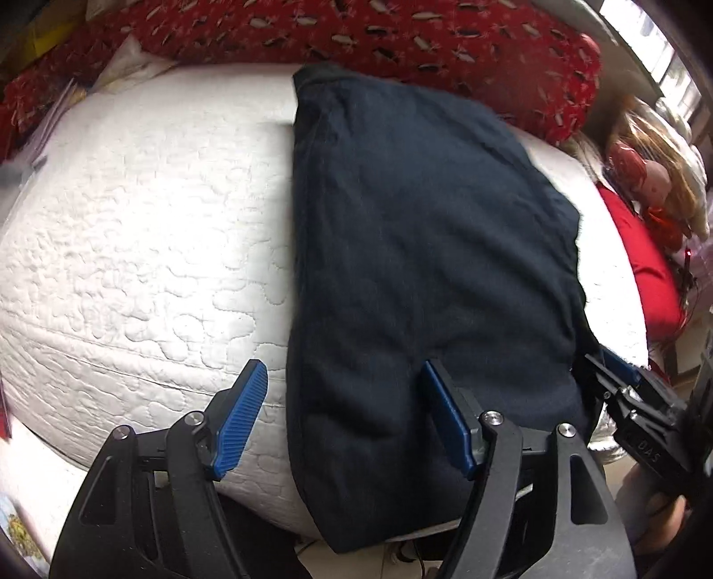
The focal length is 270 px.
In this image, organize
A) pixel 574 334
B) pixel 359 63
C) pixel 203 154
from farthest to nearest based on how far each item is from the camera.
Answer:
pixel 359 63 → pixel 203 154 → pixel 574 334

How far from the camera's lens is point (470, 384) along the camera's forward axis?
0.389 feet

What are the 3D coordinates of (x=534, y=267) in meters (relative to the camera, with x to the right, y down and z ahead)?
(0.113, -0.018, 0.138)

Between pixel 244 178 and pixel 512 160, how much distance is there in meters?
0.211

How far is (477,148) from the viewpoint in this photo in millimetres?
166

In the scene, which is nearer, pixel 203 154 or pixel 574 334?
pixel 574 334

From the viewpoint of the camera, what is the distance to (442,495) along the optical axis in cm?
9.1

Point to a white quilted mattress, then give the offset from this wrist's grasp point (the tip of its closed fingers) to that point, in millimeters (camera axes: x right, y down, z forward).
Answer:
[147, 249], offset (-136, -67, 19)

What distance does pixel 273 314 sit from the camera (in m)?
0.150

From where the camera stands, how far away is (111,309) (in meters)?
0.130

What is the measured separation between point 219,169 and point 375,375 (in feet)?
0.627

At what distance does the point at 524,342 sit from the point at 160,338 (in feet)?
0.676

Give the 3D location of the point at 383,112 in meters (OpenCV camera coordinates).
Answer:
(0.025, -0.124, 0.155)

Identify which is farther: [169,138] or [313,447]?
[169,138]

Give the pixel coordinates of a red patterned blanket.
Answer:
(400,41)

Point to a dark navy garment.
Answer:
(428, 249)

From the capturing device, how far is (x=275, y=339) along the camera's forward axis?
5.70 inches

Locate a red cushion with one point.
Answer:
[655,272]

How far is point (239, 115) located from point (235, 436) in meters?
0.283

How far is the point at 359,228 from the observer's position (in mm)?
127

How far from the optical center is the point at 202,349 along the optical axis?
0.135 meters
